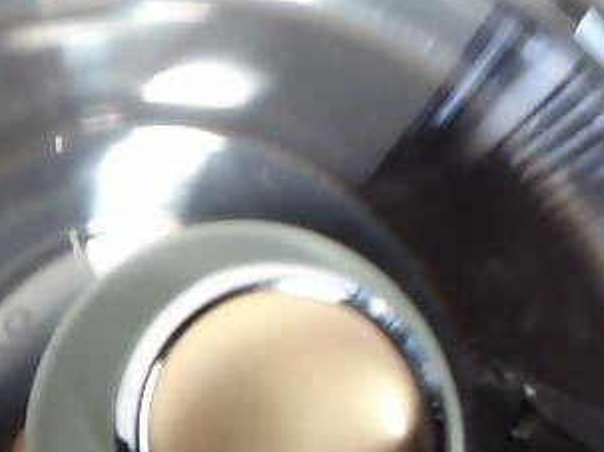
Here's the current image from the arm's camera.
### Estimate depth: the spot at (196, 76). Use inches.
Roughly 8.2 inches.

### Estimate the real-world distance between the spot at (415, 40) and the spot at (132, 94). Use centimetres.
Roughly 6.6 centimetres.

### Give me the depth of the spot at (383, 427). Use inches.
Roughly 4.8 inches.

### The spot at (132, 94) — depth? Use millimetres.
Roughly 206 millimetres.

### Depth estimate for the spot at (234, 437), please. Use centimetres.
Roughly 11.8 centimetres.

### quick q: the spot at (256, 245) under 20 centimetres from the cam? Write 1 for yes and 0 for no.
1

